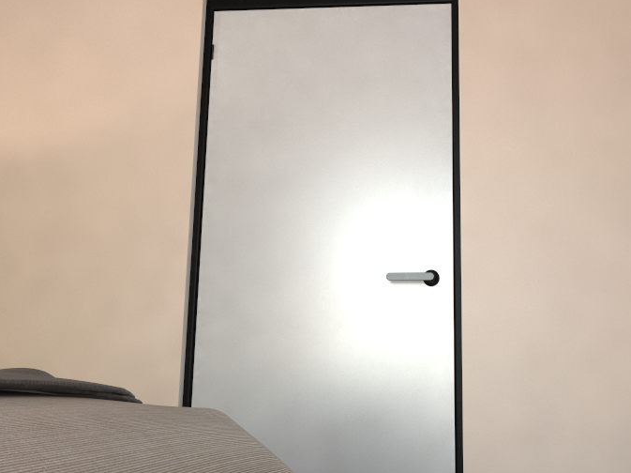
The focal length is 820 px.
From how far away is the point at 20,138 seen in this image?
3.32 meters

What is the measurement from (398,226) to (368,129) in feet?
1.28

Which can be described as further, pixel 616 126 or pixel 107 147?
pixel 107 147

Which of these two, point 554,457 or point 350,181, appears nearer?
point 554,457

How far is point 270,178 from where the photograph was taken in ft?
10.3

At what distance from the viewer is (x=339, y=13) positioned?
3204 mm

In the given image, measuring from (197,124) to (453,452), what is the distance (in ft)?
5.03

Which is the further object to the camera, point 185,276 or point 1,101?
point 1,101

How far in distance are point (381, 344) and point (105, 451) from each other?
7.28ft

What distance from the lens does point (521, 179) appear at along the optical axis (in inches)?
114

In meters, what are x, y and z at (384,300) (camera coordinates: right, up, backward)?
(0.25, -0.23, -2.98)

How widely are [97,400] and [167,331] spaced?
1.97 metres

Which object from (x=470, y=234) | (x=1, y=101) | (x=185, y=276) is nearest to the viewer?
(x=470, y=234)

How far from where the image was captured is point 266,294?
3.07 m

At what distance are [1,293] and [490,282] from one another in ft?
5.89

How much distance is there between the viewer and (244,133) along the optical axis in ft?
10.5

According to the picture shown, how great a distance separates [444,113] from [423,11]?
0.42 m

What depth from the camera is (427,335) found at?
115 inches

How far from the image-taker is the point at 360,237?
3.04 meters

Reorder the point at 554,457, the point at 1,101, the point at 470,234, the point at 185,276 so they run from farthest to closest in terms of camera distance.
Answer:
the point at 1,101 > the point at 185,276 > the point at 470,234 > the point at 554,457

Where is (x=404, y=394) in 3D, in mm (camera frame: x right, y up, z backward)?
(314, -555, -2911)

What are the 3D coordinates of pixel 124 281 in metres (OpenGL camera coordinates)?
(-0.69, -0.16, -3.13)

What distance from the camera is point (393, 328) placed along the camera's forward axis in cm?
296
